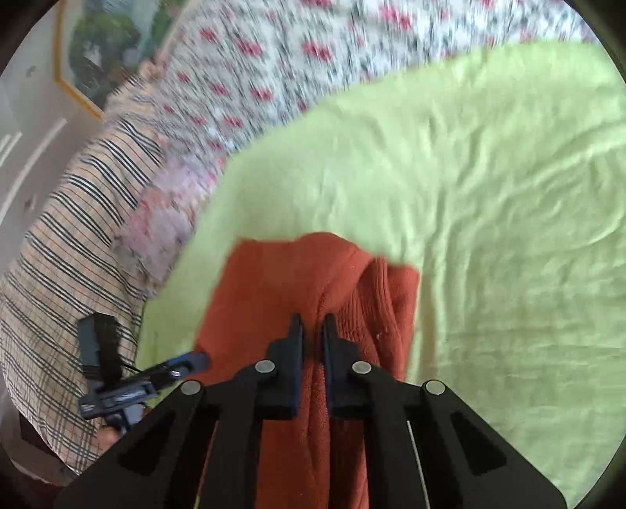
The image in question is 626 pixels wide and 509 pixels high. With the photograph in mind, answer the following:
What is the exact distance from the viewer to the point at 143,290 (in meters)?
0.608

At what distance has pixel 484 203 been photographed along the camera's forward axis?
0.553 feet

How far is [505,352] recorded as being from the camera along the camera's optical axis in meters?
0.105

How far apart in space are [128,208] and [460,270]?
812 mm

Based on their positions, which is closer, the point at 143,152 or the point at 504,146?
the point at 504,146

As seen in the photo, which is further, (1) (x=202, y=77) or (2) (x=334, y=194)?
(1) (x=202, y=77)

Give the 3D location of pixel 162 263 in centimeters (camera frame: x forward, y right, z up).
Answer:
(60.5, -43.0, -1.4)

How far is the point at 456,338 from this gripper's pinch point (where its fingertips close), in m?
0.101

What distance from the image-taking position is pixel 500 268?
0.446 ft

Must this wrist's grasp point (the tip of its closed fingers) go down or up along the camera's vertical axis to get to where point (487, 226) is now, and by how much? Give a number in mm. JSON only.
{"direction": "up", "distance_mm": 63}

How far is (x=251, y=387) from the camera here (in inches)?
2.71

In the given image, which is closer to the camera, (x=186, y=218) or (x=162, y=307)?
(x=162, y=307)

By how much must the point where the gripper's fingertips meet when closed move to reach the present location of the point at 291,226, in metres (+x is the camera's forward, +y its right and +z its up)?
(0.205, -0.029, 0.082)

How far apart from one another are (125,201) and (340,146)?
2.151ft

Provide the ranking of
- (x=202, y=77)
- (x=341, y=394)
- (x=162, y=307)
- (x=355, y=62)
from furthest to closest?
(x=162, y=307) → (x=202, y=77) → (x=355, y=62) → (x=341, y=394)

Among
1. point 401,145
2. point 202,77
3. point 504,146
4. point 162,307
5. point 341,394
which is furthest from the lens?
point 162,307

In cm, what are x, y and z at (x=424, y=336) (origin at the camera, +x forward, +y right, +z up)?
(15.7, 8.3, -5.7)

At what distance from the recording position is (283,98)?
1.351 ft

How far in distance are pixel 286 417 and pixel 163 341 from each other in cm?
48.7

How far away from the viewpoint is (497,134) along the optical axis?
167 millimetres

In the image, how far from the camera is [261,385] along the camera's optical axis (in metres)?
0.072

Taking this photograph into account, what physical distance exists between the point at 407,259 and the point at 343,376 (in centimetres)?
15.0

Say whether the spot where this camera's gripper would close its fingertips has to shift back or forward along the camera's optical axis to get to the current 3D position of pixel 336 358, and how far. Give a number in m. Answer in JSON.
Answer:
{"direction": "back", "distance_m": 0.041}

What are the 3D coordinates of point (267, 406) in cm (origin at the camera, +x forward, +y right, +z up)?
(6.5, -1.4, -4.7)

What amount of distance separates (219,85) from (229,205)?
0.916 ft

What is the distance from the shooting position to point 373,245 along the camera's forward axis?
9.10 inches

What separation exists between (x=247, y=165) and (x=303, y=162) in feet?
0.665
